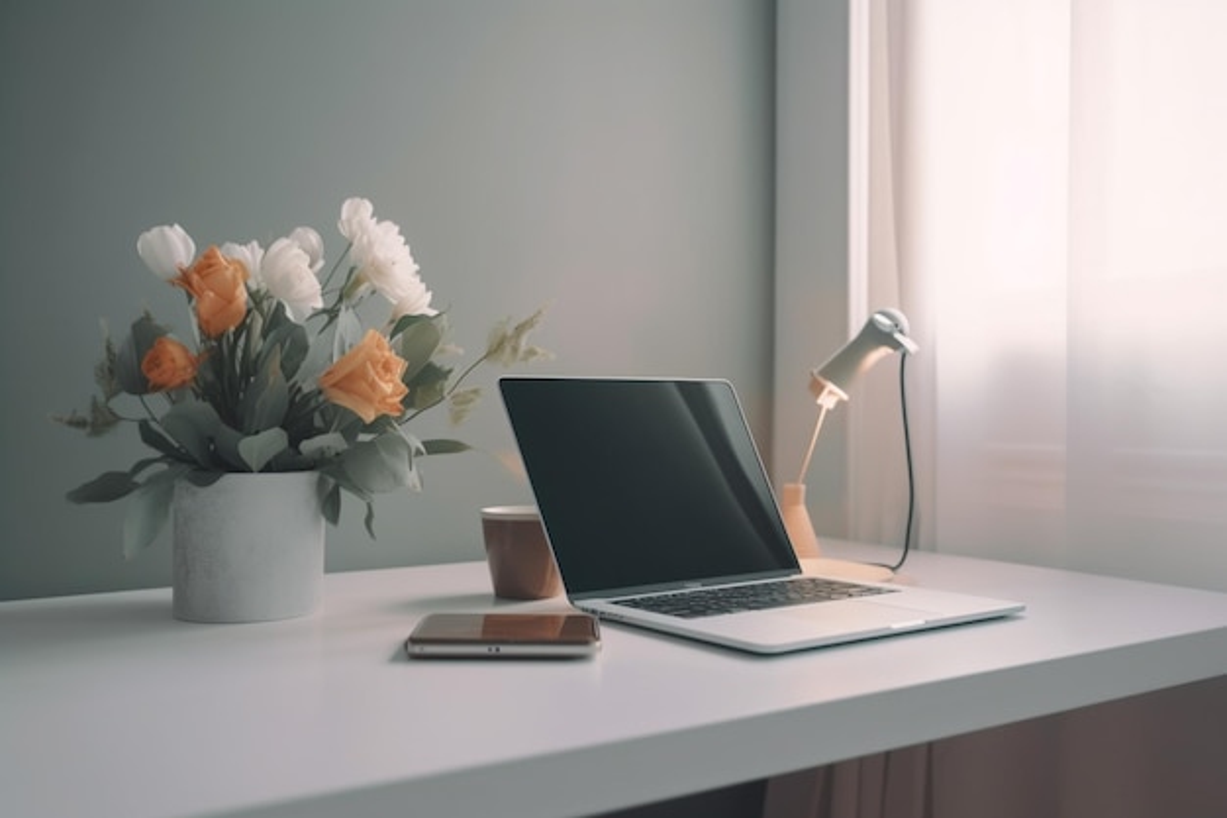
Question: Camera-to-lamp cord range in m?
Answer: approx. 1.64 m

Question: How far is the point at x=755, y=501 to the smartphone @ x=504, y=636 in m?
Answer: approx. 0.41 m

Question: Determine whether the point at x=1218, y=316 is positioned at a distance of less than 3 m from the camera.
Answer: yes

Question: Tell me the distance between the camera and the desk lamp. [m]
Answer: approx. 1.63 m

